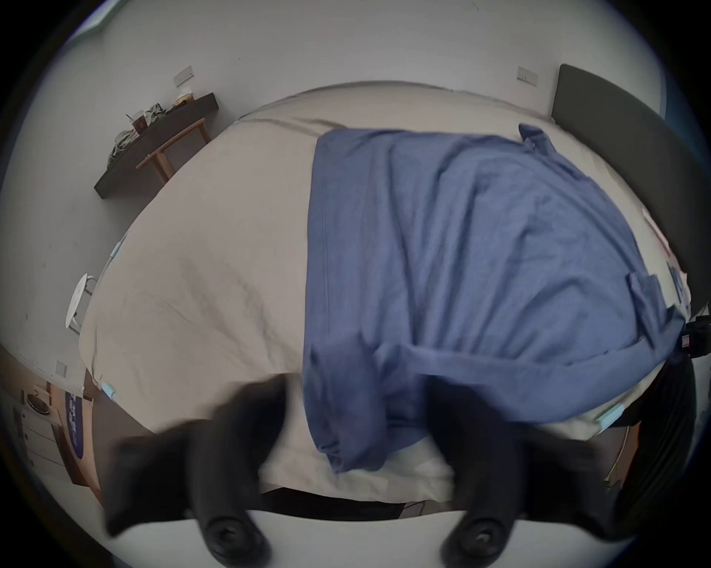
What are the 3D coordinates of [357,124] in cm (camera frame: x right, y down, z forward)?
(0.3, -37.0, 39.4)

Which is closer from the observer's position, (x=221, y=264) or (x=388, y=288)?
(x=388, y=288)

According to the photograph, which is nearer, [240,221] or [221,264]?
[221,264]

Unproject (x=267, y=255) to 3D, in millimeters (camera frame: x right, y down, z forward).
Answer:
(-93, -31, 207)

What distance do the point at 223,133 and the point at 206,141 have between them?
13.13 inches

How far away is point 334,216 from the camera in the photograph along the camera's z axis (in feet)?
0.727

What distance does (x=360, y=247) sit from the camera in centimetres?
18.7

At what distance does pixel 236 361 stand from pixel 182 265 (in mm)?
176

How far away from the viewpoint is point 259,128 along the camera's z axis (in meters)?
0.522

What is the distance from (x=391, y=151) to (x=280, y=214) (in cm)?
18.8

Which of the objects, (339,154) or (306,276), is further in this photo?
(339,154)

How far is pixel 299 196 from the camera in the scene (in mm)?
255

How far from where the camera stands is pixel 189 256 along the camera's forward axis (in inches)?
8.98

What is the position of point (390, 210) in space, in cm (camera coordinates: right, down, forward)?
(3.5, -7.5, 20.2)

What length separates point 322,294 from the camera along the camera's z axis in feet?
0.566

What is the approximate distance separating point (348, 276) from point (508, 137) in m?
0.566

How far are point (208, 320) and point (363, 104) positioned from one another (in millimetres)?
734

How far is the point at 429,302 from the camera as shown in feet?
0.564

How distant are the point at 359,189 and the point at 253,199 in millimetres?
160

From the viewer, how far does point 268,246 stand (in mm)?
214

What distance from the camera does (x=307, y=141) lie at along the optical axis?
1.196ft

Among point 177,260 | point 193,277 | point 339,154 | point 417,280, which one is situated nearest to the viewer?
point 417,280

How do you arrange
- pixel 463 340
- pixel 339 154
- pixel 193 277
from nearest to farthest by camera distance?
pixel 463 340 < pixel 193 277 < pixel 339 154
